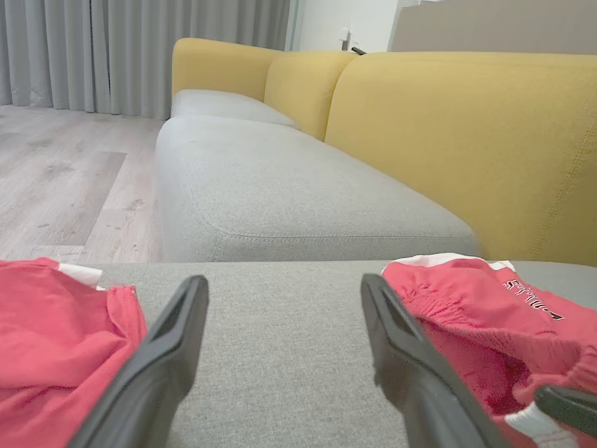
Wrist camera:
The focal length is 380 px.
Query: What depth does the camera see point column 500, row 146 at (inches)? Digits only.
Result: 31.2
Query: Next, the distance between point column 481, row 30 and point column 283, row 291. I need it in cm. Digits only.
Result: 131.6
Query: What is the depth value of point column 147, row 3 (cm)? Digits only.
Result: 305.2
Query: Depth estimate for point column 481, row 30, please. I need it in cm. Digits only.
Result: 129.7
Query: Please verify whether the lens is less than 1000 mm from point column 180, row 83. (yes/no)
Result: no
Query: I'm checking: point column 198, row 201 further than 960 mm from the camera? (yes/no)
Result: no
